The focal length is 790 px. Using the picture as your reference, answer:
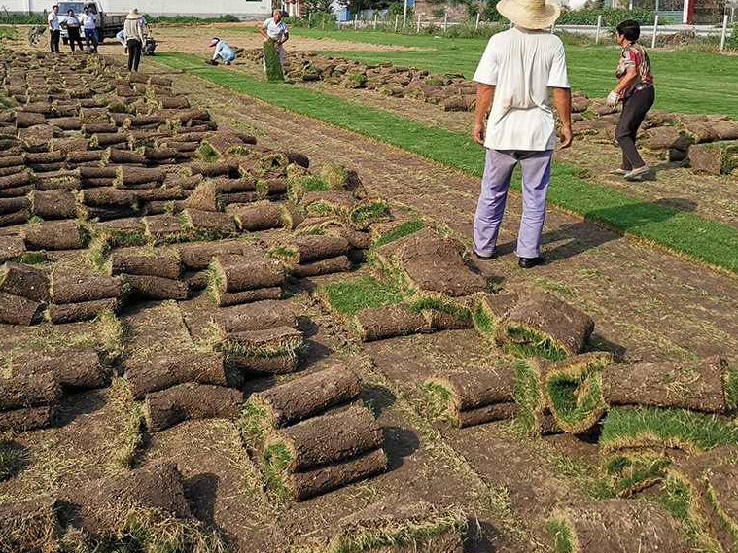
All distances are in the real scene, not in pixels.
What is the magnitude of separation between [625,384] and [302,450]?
1.68 m

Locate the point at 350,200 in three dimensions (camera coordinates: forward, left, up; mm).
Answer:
(7950, 185, 760)

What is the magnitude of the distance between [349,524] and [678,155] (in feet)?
34.1

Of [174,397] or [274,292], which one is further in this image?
[274,292]

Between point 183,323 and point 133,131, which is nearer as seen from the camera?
point 183,323

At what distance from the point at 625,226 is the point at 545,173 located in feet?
5.95

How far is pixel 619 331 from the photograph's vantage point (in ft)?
19.2

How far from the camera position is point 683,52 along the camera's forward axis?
3421 cm

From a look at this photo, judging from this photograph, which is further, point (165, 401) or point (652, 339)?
point (652, 339)

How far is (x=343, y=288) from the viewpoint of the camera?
6.61m

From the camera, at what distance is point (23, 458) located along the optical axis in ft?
13.6

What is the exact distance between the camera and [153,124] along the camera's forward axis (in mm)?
13933

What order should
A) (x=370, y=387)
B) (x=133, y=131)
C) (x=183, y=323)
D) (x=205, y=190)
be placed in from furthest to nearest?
(x=133, y=131) > (x=205, y=190) > (x=183, y=323) > (x=370, y=387)

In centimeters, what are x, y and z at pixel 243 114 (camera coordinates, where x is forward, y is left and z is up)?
(1668, 264, 342)

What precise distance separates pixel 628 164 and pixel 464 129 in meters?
4.46

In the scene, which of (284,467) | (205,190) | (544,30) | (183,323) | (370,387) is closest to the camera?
(284,467)

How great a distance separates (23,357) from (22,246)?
249 centimetres

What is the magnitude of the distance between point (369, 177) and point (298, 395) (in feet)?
22.7

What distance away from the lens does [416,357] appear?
5.42m

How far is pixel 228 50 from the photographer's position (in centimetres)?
2940

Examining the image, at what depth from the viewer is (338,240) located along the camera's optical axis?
7105 mm

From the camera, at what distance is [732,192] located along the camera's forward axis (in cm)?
1017

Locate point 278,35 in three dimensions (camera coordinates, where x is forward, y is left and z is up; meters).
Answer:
(21.85, 2.49, 6.65)
